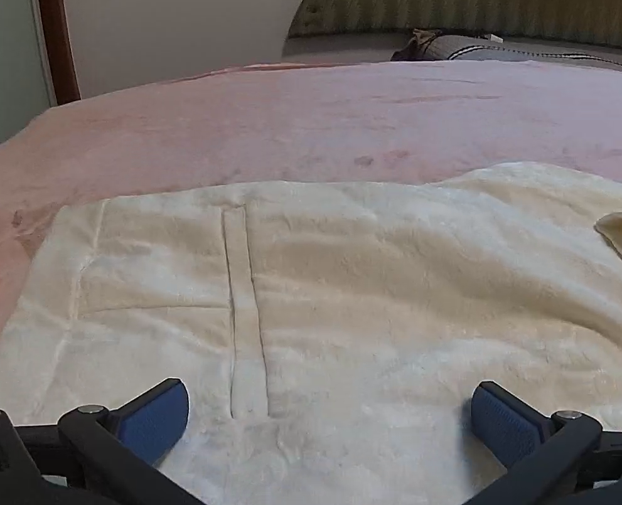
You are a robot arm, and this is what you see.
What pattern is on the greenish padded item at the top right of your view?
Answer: Vertical stripes
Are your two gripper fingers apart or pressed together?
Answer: They are apart, with a wide gap between them.
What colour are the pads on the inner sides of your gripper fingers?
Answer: The pads are dark blue.
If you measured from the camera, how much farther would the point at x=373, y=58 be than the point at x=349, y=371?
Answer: ~122.8 cm.
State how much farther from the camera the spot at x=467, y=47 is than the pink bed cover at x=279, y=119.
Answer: ~63.2 cm.
